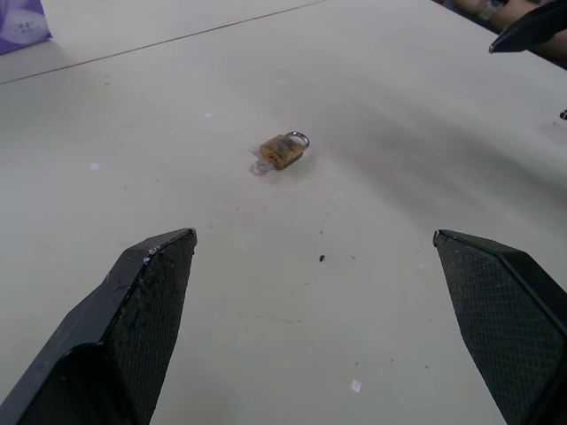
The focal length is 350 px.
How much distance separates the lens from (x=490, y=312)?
7.4 cm

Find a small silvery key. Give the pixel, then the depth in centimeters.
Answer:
(260, 166), 21.3 centimeters

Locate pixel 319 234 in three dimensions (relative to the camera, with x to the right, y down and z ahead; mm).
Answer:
(20, 11, 193)

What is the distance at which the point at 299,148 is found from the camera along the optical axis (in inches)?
9.07

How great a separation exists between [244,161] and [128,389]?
16.3 centimetres

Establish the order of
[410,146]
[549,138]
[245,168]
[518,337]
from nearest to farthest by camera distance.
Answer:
1. [518,337]
2. [245,168]
3. [410,146]
4. [549,138]

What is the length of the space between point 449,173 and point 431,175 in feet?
0.061

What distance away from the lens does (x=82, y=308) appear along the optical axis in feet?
0.208

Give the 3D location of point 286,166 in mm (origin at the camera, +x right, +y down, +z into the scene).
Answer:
(2, -30, 218)

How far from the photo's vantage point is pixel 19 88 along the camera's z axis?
20.9 cm

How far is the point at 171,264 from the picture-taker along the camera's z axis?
82 millimetres

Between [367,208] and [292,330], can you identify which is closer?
[292,330]

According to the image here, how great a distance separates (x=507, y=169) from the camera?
28.5cm

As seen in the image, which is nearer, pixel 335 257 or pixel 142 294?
pixel 142 294

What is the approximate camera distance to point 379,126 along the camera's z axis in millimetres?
271

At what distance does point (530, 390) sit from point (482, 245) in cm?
3.1

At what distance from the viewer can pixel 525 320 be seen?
65 millimetres

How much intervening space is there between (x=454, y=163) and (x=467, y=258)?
209 millimetres
